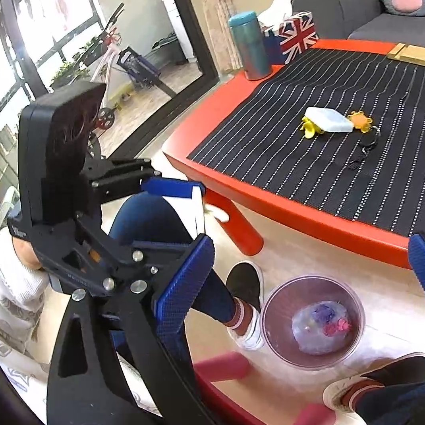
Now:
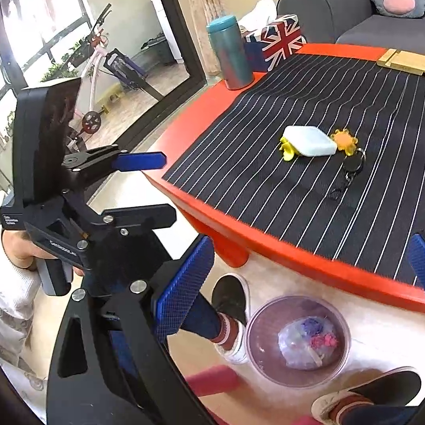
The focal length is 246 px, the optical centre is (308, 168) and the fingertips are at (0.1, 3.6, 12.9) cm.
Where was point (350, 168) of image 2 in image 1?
[366, 143]
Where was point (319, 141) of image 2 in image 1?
[337, 120]
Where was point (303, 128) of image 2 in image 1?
[323, 110]
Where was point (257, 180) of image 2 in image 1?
[280, 156]
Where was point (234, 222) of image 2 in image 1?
[260, 191]
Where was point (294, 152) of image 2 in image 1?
[315, 130]
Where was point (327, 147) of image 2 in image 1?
[345, 125]
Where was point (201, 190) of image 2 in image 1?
[226, 167]
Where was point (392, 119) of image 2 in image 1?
[403, 103]
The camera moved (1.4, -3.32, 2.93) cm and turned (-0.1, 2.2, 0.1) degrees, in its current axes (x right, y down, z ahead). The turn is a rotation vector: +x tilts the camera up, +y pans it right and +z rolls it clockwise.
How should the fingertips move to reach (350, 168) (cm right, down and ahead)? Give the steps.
Same point in image 1: (366, 143)
Lens distortion: small
Without the rotation = (366, 143) rotated by (0.1, -2.2, -0.1) degrees = (356, 143)
Shift in y = 143 - 168 = -25 px
Pixels from centre = 143 - 168 = -25 px
Depth = (focal length · move down - pixels from centre · move ahead) / shift = (246 · (-3.32) - (-25) · 2.93) / (-25) = (-816.72 - (-73.25)) / (-25) = -743.47 / (-25) = 29.7 cm
Right of the camera = (x - centre x) · depth / focal length = (350 - 308) · 29.7 / 246 = 5.1 cm
Down from the camera = (y - centre y) · depth / focal length = (168 - 168) · 29.7 / 246 = 0.0 cm
From the fingertips = (right, down, depth) - fingertips = (5.1, 0.0, 29.7) - (0.1, 3.6, 12.9) = (5.0, -3.6, 16.8) cm
Is that point where the fingertips would close? no
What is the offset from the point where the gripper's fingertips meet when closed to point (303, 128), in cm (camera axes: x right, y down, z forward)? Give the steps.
Same point in image 1: (323, 110)
Lens distortion: too large to triangulate
Depth ≈ 32.4 cm
Right of the camera = (x - centre x) · depth / focal length = (303 - 308) · 32.4 / 246 = -0.7 cm
Down from the camera = (y - centre y) · depth / focal length = (128 - 168) · 32.4 / 246 = -5.3 cm
From the fingertips = (right, down, depth) - fingertips = (-0.7, -5.3, 32.4) - (0.1, 3.6, 12.9) = (-0.8, -8.9, 19.5) cm
Is that point where the fingertips would close? no
